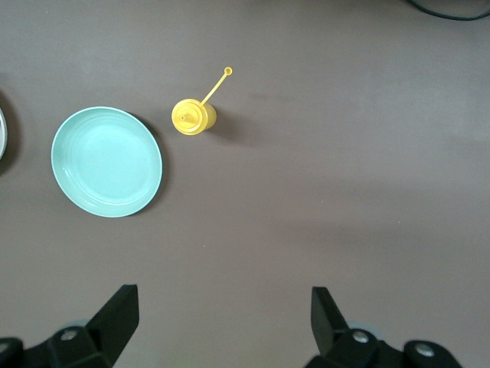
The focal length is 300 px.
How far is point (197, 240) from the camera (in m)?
0.576
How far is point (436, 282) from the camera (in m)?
0.584
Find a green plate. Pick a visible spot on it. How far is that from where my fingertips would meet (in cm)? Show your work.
Where the fingertips would meet: pixel (227, 293), depth ≈ 16.4 cm
Green plate: pixel (106, 157), depth ≈ 53.8 cm
Forward = object depth − fingertip depth = 53.8 − 16.4 = 37.4 cm
Right of the fingertips ≈ -24.6 cm
Down from the fingertips ≈ -11.0 cm
Total distance = √(forward² + right² + down²) = √(37.4² + (-24.6)² + (-11.0)²) = 46.1 cm
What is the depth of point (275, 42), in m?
0.496
